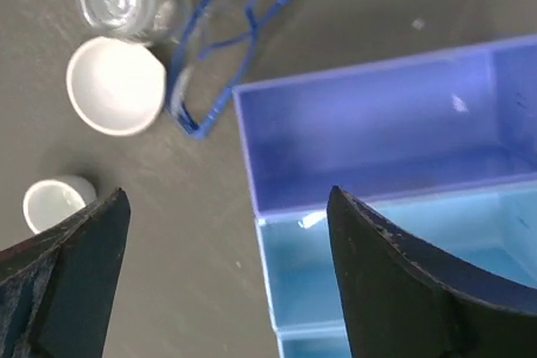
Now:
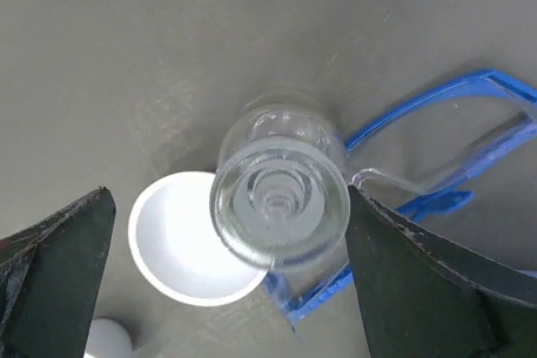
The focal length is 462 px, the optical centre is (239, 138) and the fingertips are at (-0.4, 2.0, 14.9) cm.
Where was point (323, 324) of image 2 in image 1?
[222, 143]
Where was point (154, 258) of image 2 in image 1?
[89, 109]
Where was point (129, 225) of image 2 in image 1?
[68, 88]
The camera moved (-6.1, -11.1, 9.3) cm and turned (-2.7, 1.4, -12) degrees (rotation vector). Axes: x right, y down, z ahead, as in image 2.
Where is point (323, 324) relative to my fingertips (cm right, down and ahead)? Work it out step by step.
In image 1: (222, 143)
Lens distortion: small
Without the rotation = (222, 143) rotated by (2.7, -1.4, 12) degrees = (212, 117)
Shift in y = 117 - 324 = -207 px
Pixels from centre = 117 - 138 = -21 px
Depth = (focal length · move down - pixels from centre · move ahead) / shift = (462 · (-11.1) - (-21) · 9.3) / (-207) = (-5128.2 - (-195.3)) / (-207) = -4932.9 / (-207) = 23.8 cm
Right of the camera = (x - centre x) · depth / focal length = (323 - 239) · 23.8 / 462 = 4.3 cm
Down from the camera = (y - centre y) · depth / focal length = (324 - 138) · 23.8 / 462 = 9.6 cm
Offset = (right, down, depth) - fingertips = (4.3, 9.6, 23.8) - (-0.4, 2.0, 14.9) = (4.7, 7.6, 8.9) cm
Would the fingertips close on that exact spot? no
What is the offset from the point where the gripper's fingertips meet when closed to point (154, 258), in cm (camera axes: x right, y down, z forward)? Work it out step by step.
In image 1: (89, 109)
Lens distortion: small
Without the rotation = (89, 109) rotated by (2.7, -1.4, 12) degrees = (87, 55)
Shift in y = 55 - 258 = -203 px
Pixels from centre = 55 - 138 = -83 px
Depth = (focal length · move down - pixels from centre · move ahead) / shift = (462 · (-11.1) - (-83) · 9.3) / (-203) = (-5128.2 - (-771.9)) / (-203) = -4356.3 / (-203) = 21.5 cm
Right of the camera = (x - centre x) · depth / focal length = (154 - 239) · 21.5 / 462 = -4.0 cm
Down from the camera = (y - centre y) · depth / focal length = (258 - 138) · 21.5 / 462 = 5.6 cm
Offset = (right, down, depth) - fingertips = (-4.0, 5.6, 21.5) - (-0.4, 2.0, 14.9) = (-3.6, 3.6, 6.6) cm
Would the fingertips close on that exact spot? no
